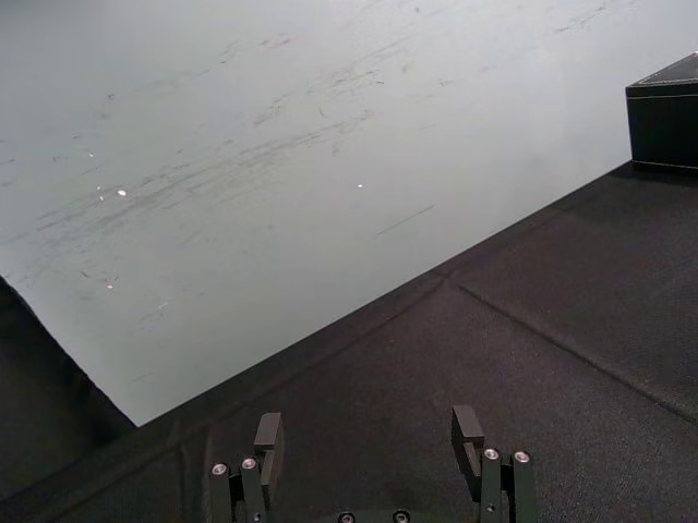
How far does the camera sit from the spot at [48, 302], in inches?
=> About 23.9 in.
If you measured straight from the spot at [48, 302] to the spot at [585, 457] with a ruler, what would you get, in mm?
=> Approximately 672 mm.
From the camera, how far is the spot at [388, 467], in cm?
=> Around 31.7 cm.
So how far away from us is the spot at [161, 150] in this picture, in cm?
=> Approximately 59.0 cm.
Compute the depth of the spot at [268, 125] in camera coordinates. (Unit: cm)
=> Somewhere near 60.7 cm.
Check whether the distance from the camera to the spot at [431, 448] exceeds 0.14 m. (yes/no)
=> Yes
